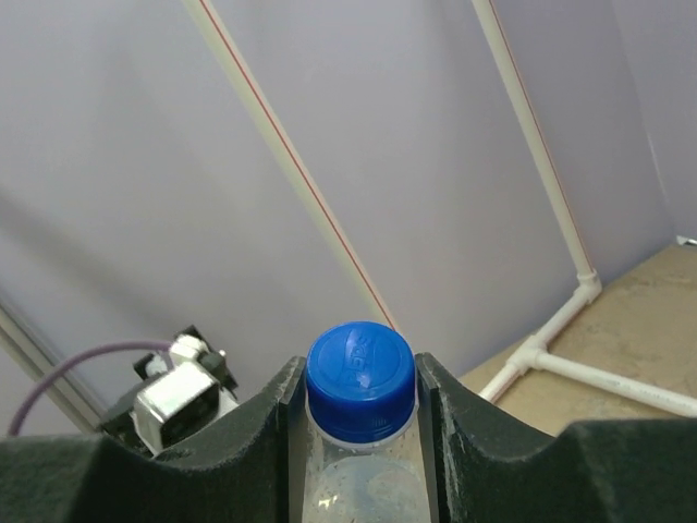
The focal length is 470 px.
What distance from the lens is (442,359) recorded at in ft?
2.77

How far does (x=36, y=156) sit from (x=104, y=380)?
354 millimetres

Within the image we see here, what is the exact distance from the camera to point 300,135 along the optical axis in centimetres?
70.3

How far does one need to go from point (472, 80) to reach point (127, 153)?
51.9cm

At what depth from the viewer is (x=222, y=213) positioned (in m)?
0.72

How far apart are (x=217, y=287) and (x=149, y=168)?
0.658 feet

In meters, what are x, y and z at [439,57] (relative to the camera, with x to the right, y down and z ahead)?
(0.136, -0.305, 0.705)

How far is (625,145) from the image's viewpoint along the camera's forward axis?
31.23 inches

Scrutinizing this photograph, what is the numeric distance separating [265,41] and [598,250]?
65.7 centimetres

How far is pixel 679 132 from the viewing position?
73.4 centimetres

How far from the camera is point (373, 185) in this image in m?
0.74

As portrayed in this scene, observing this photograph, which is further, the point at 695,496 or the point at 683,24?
the point at 683,24

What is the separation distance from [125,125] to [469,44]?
0.51 metres

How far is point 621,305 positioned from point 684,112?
31.5 centimetres

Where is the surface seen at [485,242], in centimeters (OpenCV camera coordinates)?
(23.1, -3.2, 79.7)

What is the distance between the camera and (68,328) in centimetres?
72.7

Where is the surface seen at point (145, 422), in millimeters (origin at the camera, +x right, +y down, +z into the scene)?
(-116, 92, 269)

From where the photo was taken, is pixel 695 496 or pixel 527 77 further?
pixel 527 77

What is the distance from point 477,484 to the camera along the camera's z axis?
64 millimetres

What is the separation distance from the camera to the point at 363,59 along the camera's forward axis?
27.13 inches
